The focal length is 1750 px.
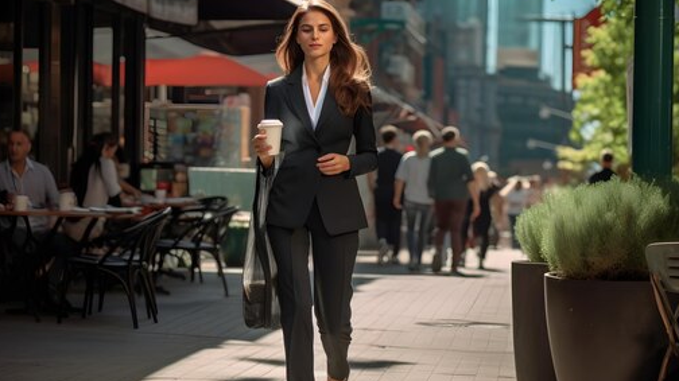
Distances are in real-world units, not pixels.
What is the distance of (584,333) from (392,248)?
16.6 metres

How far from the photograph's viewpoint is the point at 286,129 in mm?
7224

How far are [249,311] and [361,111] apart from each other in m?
0.96

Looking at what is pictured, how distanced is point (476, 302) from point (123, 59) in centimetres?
610

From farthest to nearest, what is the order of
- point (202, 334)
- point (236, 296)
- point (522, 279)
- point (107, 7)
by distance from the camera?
point (107, 7) → point (236, 296) → point (202, 334) → point (522, 279)

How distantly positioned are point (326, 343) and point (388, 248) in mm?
16794

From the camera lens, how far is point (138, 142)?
21.0 metres

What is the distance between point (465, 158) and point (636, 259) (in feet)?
44.3

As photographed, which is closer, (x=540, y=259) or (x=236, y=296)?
(x=540, y=259)

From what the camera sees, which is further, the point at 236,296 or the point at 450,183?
the point at 450,183

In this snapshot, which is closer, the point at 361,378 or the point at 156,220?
the point at 361,378

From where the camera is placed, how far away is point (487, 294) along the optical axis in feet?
58.2

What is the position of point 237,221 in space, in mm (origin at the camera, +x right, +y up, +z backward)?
(-1306, -398, -22474)

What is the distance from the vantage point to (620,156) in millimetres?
53993

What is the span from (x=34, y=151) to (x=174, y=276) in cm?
234

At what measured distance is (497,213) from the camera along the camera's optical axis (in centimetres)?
3876

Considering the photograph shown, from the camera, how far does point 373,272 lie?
21669 mm

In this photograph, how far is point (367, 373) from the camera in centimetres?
1000

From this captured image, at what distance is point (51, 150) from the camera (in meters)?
17.5

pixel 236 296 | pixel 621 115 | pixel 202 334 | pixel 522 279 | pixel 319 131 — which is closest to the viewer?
pixel 319 131

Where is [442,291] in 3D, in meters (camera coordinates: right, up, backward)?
(1.06, -1.04, -17.96)

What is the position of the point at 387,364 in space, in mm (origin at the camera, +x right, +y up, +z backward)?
(288, -1047, -10544)

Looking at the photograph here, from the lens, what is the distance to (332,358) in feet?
24.2
